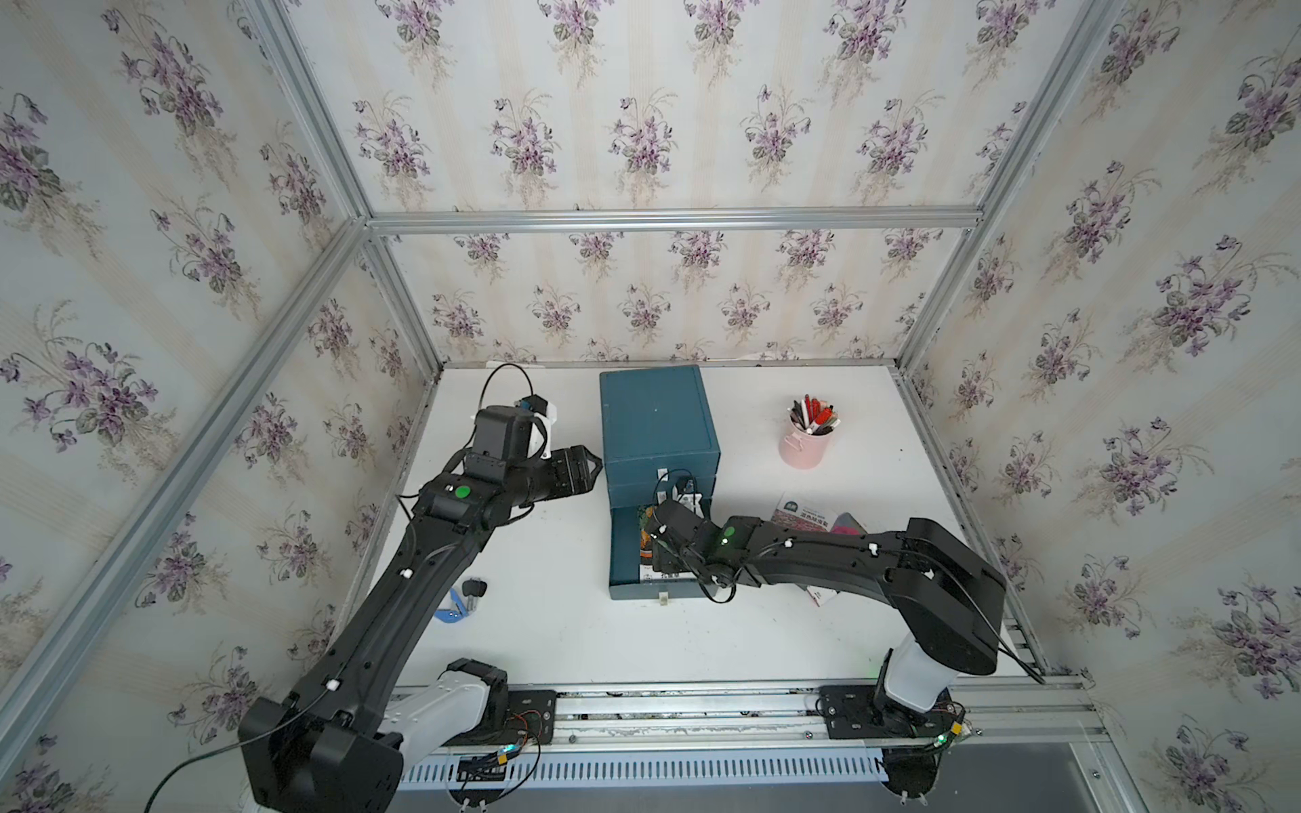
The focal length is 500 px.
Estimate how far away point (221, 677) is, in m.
0.660
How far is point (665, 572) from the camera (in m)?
0.765
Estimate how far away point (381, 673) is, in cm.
41.1
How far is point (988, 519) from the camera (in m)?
1.011
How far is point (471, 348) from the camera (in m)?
1.224
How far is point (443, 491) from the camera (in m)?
0.519
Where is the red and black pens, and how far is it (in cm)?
(808, 413), 100.1 cm
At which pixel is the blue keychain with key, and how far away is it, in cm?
(473, 590), 84.3 cm
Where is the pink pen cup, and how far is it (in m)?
(802, 450), 0.973 m
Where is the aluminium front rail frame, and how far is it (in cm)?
(683, 736), 73.6 cm
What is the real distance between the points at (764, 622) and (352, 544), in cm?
77.4
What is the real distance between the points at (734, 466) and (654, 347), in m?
0.371
